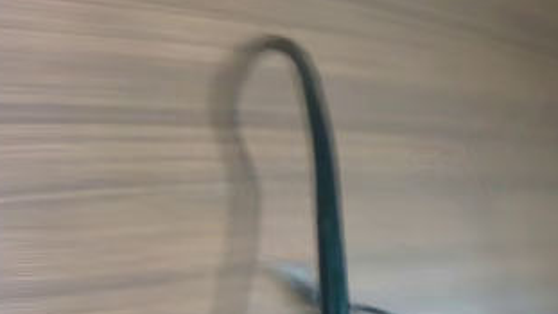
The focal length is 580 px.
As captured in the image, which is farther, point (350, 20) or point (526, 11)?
point (526, 11)

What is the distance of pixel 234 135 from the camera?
39.4 centimetres

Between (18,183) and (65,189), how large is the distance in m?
0.023

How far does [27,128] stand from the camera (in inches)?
13.52

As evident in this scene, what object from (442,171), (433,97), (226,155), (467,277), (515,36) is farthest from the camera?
(515,36)

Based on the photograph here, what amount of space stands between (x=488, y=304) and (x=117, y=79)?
0.301 metres

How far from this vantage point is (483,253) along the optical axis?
0.432 m

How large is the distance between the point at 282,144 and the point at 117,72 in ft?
0.378

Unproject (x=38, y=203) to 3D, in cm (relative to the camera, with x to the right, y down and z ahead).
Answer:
(-12.6, 2.5, 32.5)

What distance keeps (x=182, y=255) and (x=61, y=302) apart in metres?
0.067

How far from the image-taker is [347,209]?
1.318 ft

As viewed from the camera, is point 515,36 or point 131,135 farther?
point 515,36

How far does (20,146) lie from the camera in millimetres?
337

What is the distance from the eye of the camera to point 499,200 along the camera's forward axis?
0.467 meters

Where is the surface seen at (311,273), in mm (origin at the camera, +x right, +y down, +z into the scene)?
(21, 74, 365)

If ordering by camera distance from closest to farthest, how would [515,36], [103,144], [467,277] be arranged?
[103,144] → [467,277] → [515,36]

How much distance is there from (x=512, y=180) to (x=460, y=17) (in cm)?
18.1

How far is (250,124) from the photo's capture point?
15.90 inches

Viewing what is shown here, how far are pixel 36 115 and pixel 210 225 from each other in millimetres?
116

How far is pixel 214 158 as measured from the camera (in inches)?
14.98

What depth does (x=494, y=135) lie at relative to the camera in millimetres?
503

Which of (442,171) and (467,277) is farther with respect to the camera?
(442,171)

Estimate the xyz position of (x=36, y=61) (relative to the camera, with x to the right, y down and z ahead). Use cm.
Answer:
(-14.2, -5.6, 36.5)
